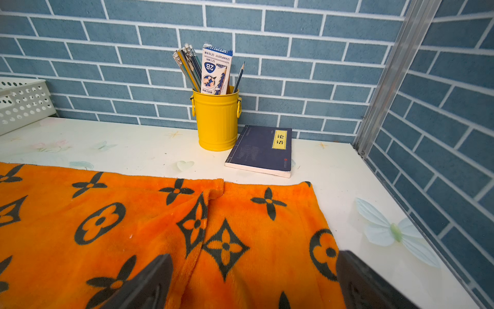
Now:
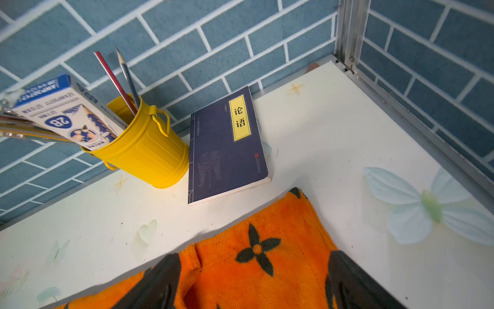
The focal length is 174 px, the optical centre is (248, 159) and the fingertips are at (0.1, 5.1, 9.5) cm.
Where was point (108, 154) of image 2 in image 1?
[205, 100]
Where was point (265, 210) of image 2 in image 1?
[281, 185]
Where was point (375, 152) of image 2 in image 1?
[365, 194]
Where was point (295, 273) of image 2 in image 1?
[291, 225]
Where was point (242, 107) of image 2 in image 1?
[283, 136]
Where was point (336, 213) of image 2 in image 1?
[330, 210]
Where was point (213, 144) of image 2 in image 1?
[256, 143]
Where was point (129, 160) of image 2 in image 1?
[210, 113]
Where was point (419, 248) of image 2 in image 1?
[382, 249]
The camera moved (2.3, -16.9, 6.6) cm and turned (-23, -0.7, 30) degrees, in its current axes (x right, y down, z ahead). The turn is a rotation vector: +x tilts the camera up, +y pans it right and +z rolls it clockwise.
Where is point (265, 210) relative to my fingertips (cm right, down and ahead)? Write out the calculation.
Match in image 1: (281, 185)
Lens distortion: small
Without the rotation = (281, 185) rotated by (23, 0.7, -30) degrees = (275, 95)
Disparity in y = 95 − 210 = -115 px
Pixels from centre = 95 − 159 = -64 px
Depth = (focal length × move down − pixels from centre × move ahead) ÷ disparity = (174 × (-16.9) − (-64) × 6.6) ÷ (-115) = (-2940.6 − (-422.4)) ÷ (-115) = -2518.2 ÷ (-115) = 21.9 cm
Right of the camera ≈ 2.1 cm
Down from the camera ≈ 6.0 cm
Offset = (right, down, depth) − fingertips = (2.1, 6.0, 21.9) − (0.1, 5.1, 9.5) = (2.0, 0.9, 12.4) cm
Between the fingers? no
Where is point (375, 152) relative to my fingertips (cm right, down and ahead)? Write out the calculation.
Match in image 1: (365, 194)
Lens distortion: small
Without the rotation = (365, 194) rotated by (23, 0.7, -30) degrees = (360, 56)
Disparity in y = 56 − 152 = -96 px
Pixels from centre = 56 − 159 = -103 px
Depth = (focal length × move down − pixels from centre × move ahead) ÷ disparity = (174 × (-16.9) − (-103) × 6.6) ÷ (-96) = (-2940.6 − (-679.8)) ÷ (-96) = -2260.8 ÷ (-96) = 23.6 cm
Right of the camera = (x − centre x) × depth ÷ focal length = (375 − 248) × 23.6 ÷ 174 = 17.2 cm
Down from the camera = (y − centre y) × depth ÷ focal length = (152 − 159) × 23.6 ÷ 174 = -0.9 cm
Offset = (right, down, depth) − fingertips = (17.2, -0.9, 23.6) − (0.1, 5.1, 9.5) = (17.1, -6.0, 14.1) cm
Between the fingers? no
